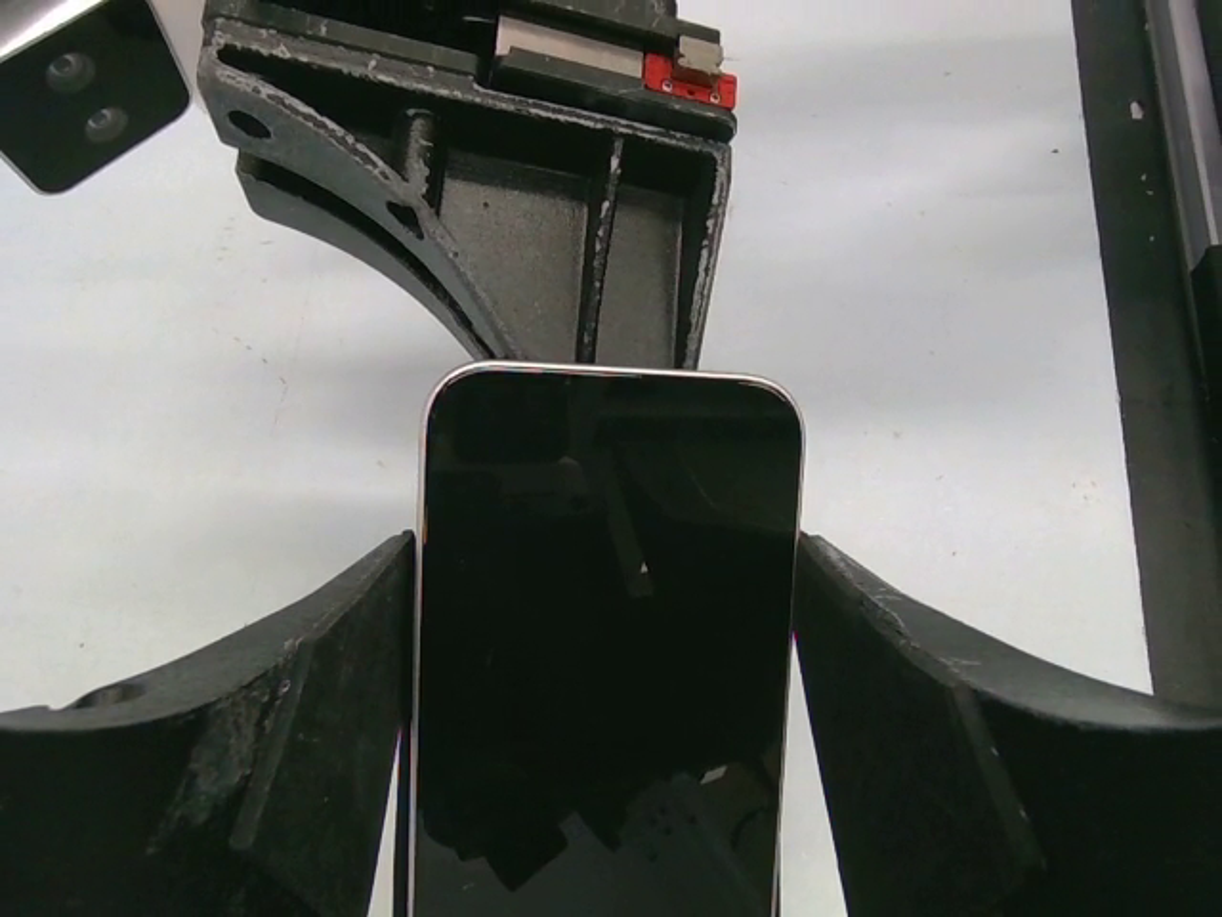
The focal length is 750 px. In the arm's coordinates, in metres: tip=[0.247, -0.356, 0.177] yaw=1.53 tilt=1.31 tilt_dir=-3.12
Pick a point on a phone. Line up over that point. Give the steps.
Phone: pixel (608, 511)
Going straight down, the gripper lands at: (608, 553)
Offset right in the image ≈ 0.004 m
Offset up in the image ≈ 0.003 m
Image right, in the arm's axes = (cos(yaw), sin(yaw)) = (cos(1.53), sin(1.53)) = (0.041, 0.999)
Image up, in the arm's axes = (-sin(yaw), cos(yaw)) = (-0.999, 0.041)
Move = offset right * image right + offset up * image up = 0.004 * (0.041, 0.999) + 0.003 * (-0.999, 0.041) = (-0.003, 0.004) m
New position = tip + move = (0.247, -0.356) + (-0.003, 0.004) = (0.244, -0.352) m
Distance to move = sqrt((-0.003)^2 + 0.004^2) = 0.005 m
Lined up before moving (within 0.02 m)? 0.005 < 0.02, so yes
